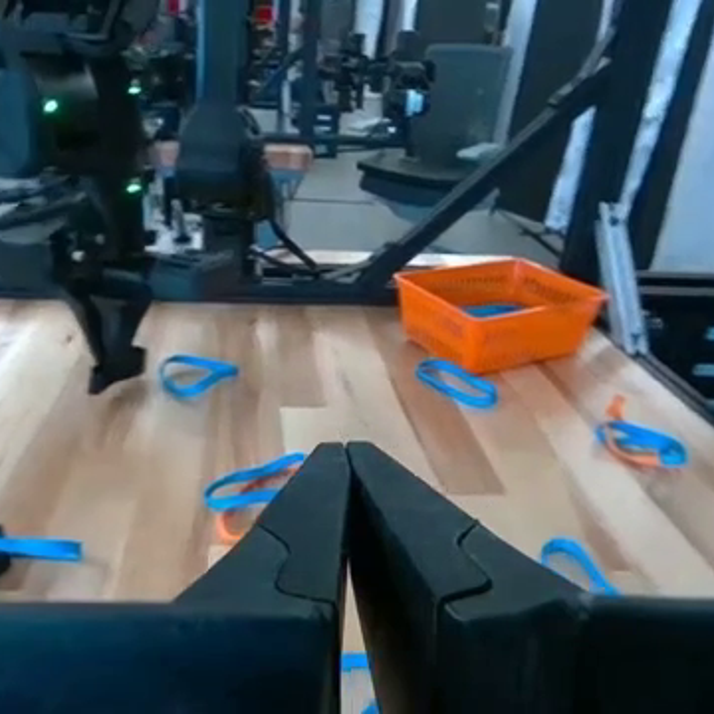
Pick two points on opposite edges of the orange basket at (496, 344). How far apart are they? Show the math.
Physical size ≈ 16.7 cm
Opposite edges: (406, 327), (604, 300)
Size in pixels = √((604 − 406)² + (327 − 300)²) = 200 px
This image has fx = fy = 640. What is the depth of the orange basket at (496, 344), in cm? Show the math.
Distance = focal length × physical size / size in pixels = 640 × 16.7 / 200 = 53.4 cm
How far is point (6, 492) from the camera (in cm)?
36.8
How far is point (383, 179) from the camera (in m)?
2.16
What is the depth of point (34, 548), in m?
0.31
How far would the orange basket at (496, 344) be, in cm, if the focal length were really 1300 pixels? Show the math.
Distance = focal length × physical size / size in pixels = 1300 × 16.7 / 200 = 108.5 cm
